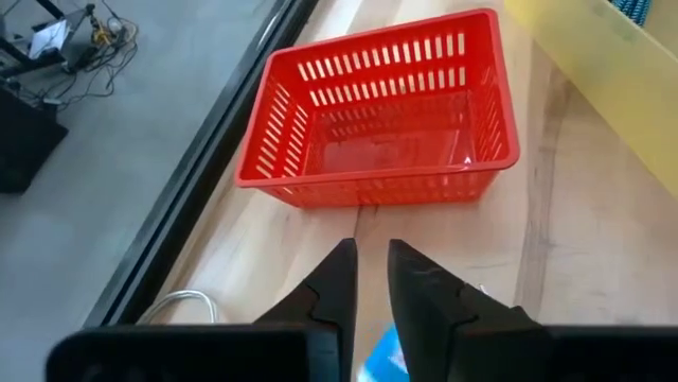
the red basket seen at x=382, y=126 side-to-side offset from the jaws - right 2.1 centimeters
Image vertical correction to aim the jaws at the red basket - up
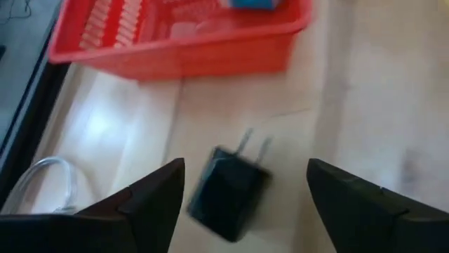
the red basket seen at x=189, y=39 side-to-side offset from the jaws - left 2.9 centimeters
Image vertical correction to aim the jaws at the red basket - up
